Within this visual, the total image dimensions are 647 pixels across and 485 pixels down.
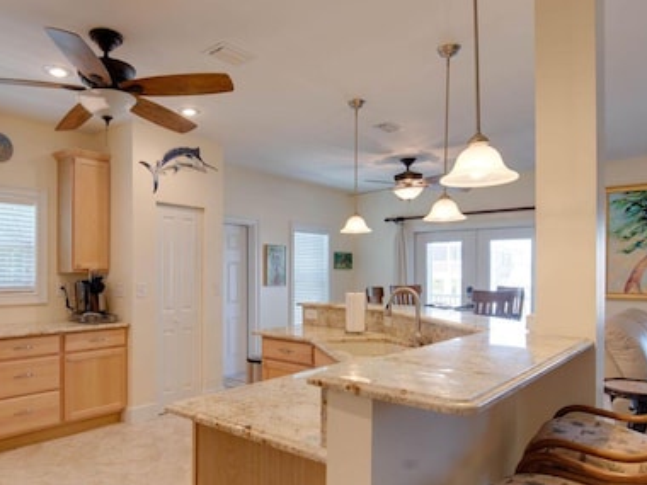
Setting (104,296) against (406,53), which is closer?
(406,53)

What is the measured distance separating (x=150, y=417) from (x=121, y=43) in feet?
10.0

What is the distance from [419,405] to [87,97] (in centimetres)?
228

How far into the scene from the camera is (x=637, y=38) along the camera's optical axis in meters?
3.16

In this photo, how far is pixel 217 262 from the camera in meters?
4.89

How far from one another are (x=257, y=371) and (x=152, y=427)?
104 cm

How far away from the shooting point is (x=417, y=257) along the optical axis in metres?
7.43

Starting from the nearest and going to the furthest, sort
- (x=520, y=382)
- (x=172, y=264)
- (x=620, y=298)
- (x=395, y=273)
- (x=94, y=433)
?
(x=520, y=382) < (x=94, y=433) < (x=172, y=264) < (x=620, y=298) < (x=395, y=273)

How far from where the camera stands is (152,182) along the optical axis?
4.25 m

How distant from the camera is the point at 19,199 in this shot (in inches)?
151

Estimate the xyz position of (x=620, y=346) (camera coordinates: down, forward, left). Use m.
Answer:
(0.75, 3.75, -2.03)

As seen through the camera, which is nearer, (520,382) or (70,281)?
(520,382)

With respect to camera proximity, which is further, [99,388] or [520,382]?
[99,388]

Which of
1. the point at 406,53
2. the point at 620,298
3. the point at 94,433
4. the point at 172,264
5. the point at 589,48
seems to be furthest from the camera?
the point at 620,298

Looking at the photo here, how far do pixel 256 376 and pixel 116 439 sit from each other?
1220 mm

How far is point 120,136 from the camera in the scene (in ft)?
13.8

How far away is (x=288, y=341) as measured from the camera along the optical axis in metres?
3.56

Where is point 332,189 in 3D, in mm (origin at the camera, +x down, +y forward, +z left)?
(-776, 7557, -82)

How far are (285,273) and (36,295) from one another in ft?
10.9

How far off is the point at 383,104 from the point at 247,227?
2748 millimetres

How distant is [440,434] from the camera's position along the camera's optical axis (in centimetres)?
144

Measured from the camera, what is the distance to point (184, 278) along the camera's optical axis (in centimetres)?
461

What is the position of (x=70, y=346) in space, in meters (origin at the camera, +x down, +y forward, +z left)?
(0.84, 3.60, 2.04)
